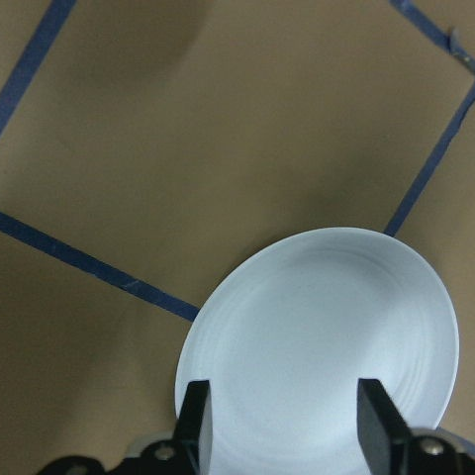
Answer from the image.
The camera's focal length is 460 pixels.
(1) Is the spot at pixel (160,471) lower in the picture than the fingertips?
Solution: yes
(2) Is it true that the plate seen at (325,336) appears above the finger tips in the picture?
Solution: yes
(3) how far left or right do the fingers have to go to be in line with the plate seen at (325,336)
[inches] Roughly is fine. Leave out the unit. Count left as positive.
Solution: -2
